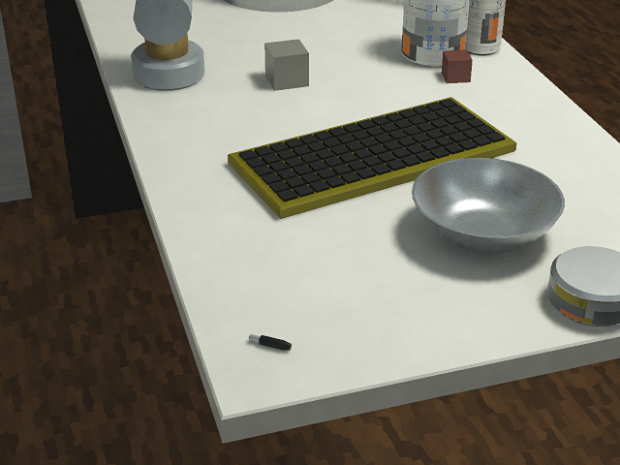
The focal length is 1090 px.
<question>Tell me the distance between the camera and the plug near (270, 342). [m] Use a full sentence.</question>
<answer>The camera sees the plug near (270, 342) at a depth of 0.95m.</answer>
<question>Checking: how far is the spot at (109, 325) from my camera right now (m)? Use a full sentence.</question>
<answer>In this image, the depth of the spot at (109, 325) is roughly 2.49m.</answer>
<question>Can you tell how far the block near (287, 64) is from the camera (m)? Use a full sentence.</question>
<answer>The distance between the camera and the block near (287, 64) comes out to 1.35m.</answer>
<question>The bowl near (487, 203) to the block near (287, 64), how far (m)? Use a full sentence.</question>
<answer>The estimated distance from the block near (287, 64) to the bowl near (487, 203) is 0.36m.</answer>
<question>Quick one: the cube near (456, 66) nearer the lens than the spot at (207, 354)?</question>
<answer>No</answer>
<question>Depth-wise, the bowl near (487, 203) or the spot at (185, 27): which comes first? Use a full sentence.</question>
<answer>Between the bowl near (487, 203) and the spot at (185, 27), the one more in the foreground is the bowl near (487, 203).</answer>
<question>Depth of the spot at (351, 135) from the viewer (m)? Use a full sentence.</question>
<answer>The range from the camera to the spot at (351, 135) is 1.24m.</answer>
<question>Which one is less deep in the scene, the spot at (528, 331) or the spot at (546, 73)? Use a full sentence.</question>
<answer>Weighing the spot at (528, 331) against the spot at (546, 73) for camera distance, the nearer is the spot at (528, 331).</answer>
